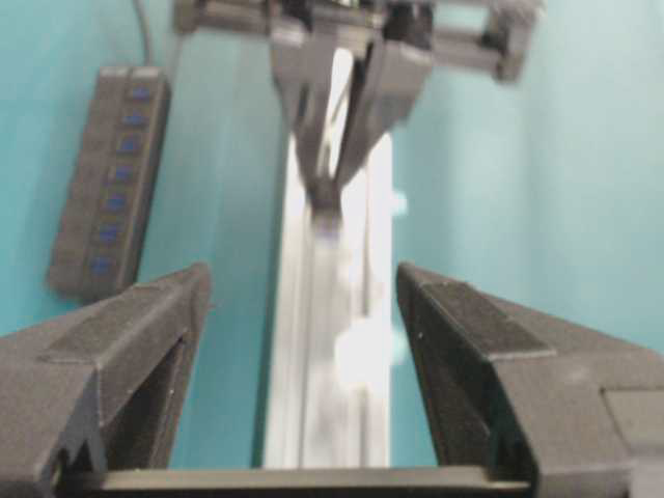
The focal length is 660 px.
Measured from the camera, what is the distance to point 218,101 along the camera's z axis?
1.479 ft

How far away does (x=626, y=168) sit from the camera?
1.370 ft

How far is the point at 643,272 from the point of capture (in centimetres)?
38.4

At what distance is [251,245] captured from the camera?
1.306 feet

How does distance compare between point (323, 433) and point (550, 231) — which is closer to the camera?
point (323, 433)

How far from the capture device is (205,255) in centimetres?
39.6

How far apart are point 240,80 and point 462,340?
38.9 centimetres

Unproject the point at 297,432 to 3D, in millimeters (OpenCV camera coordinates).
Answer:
(-11, 92, 325)

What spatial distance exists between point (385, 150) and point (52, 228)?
0.21 metres

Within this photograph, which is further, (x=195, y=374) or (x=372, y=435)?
(x=195, y=374)

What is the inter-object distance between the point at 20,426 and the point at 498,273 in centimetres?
34.1

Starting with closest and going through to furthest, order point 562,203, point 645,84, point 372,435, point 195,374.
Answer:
point 372,435, point 195,374, point 562,203, point 645,84

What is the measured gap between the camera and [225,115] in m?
0.45

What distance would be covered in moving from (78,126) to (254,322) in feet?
0.62

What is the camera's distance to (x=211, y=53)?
471mm

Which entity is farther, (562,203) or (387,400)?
(562,203)

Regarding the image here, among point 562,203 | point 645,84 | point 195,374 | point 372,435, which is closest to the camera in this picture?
point 372,435

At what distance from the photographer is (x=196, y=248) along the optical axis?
39.8 cm

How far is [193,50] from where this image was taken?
473 millimetres

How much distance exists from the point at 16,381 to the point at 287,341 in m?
0.27

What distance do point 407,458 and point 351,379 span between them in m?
0.05

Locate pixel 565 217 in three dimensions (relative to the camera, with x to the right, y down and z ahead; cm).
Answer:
(15.1, -1.7, 40.2)

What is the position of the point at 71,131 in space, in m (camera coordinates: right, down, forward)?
(-0.166, -0.076, 0.442)
